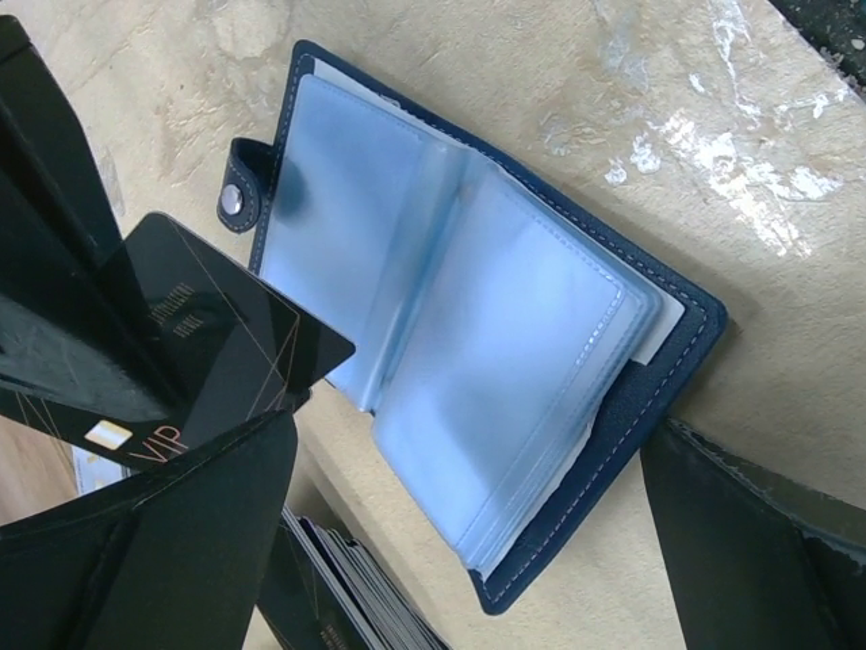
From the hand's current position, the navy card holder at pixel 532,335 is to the right.
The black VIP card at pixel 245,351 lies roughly 6 centimetres from the fingertips.
